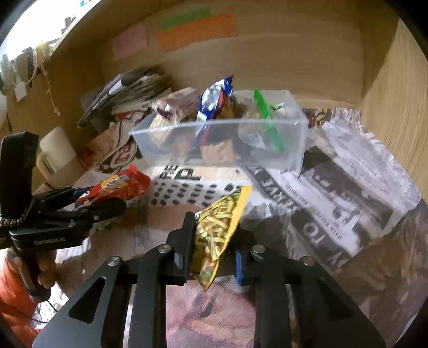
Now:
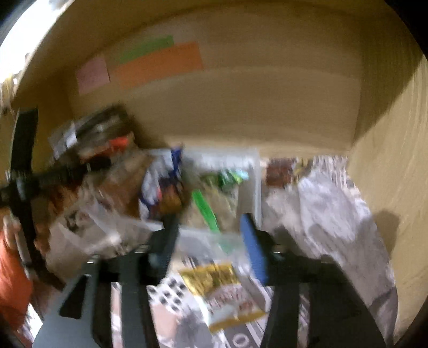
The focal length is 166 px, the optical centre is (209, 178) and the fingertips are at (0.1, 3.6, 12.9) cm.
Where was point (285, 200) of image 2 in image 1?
[314, 132]
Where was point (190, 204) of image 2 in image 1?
[242, 115]
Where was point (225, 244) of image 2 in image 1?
[278, 140]
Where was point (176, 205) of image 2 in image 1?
[230, 116]
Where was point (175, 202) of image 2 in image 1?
[229, 113]
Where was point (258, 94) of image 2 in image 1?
[282, 54]
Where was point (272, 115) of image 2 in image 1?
[294, 71]
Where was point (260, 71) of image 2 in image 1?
[283, 36]
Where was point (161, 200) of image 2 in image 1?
[220, 107]
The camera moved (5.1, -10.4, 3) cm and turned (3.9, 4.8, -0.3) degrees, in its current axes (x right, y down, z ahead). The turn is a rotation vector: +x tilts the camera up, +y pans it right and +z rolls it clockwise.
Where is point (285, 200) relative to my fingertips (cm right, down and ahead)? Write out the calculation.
Same point in image 1: (314, 132)
Lens distortion: too large to triangulate
Estimated depth ≈ 25.5 cm
Right of the camera ≈ 12.6 cm
Down from the camera ≈ 3.6 cm
Offset = (right, down, depth) − fingertips = (12.6, 3.6, 25.5) − (0.1, 3.6, 12.9) = (12.5, 0.0, 12.6) cm
Between the fingers? no
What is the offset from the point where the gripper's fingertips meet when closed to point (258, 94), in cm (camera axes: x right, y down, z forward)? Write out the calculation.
Same point in image 1: (282, 54)
Lens distortion: too large to triangulate
Estimated depth ≈ 26.6 cm
Right of the camera ≈ 9.0 cm
Down from the camera ≈ -15.2 cm
Offset = (right, down, depth) − fingertips = (9.0, -15.2, 26.6) − (0.1, 3.6, 12.9) = (8.9, -18.8, 13.7) cm
Between the fingers? no
